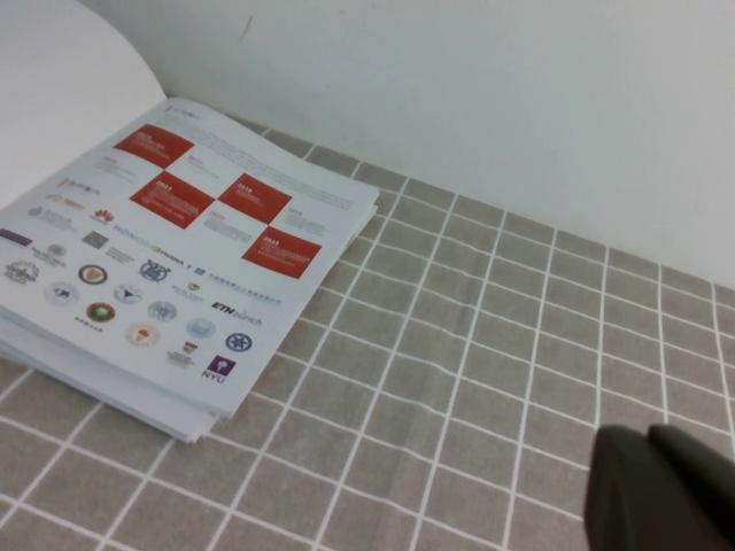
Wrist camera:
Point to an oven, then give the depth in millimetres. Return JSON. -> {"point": null, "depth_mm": null}
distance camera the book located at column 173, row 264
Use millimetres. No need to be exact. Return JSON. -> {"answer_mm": 467}
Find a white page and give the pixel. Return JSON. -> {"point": [68, 80]}
